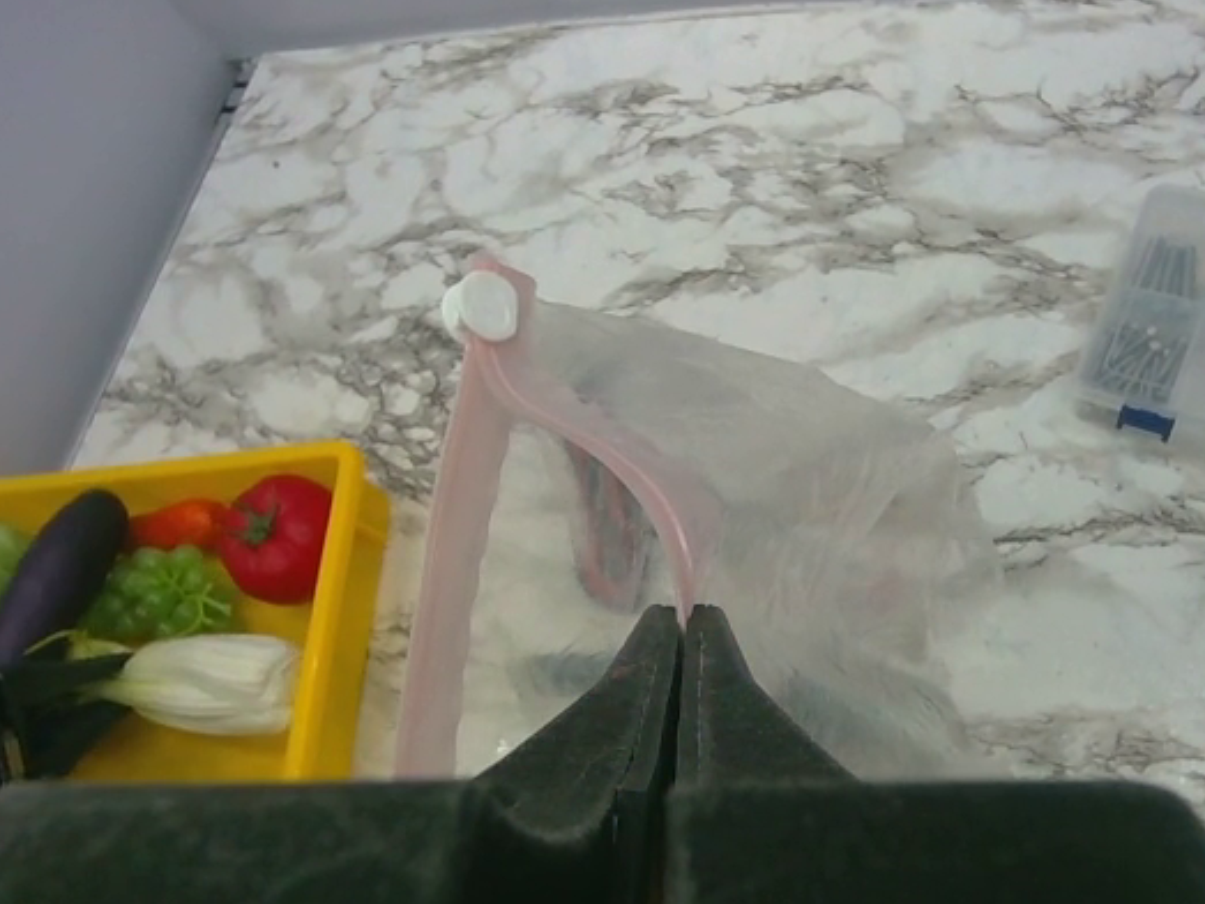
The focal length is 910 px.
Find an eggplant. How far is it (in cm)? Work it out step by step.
Pixel: (61, 573)
Edges: (18, 564), (88, 603)
Span in the image = sqrt((88 - 18)**2 + (603 - 564)**2) = 80 px
Actual span ~ 5.0 cm
Distance from the camera = focal length * actual span / span in the image = 910 * 5.0 / 80 = 56.9 cm
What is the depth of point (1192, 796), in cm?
42.3
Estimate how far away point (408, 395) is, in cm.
63.7
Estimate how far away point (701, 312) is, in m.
0.596
